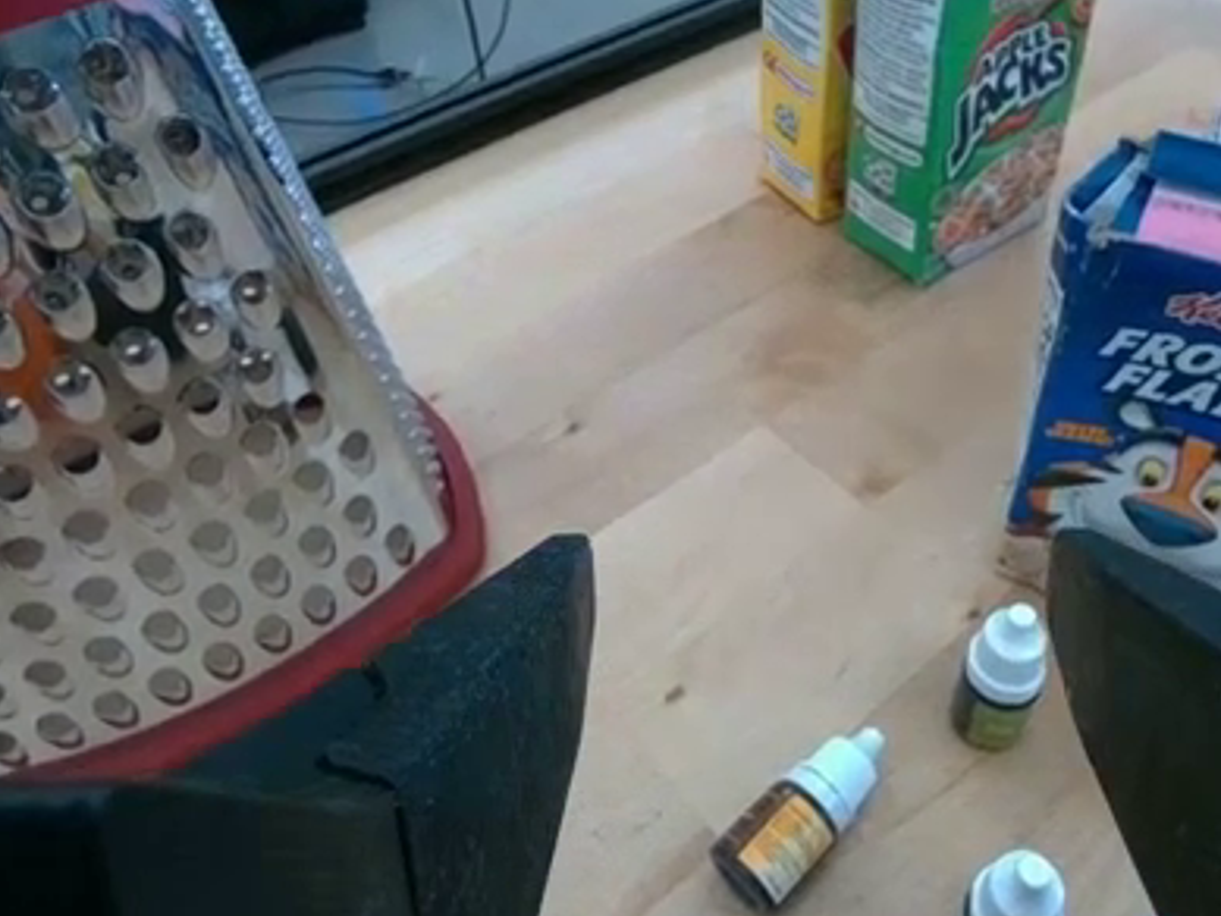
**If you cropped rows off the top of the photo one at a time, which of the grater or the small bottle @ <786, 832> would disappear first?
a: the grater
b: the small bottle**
a

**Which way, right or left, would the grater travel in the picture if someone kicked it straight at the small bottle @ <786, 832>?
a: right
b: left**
a

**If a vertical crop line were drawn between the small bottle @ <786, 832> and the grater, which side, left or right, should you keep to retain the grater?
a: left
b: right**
a

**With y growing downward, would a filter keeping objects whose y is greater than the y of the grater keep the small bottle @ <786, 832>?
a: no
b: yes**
b

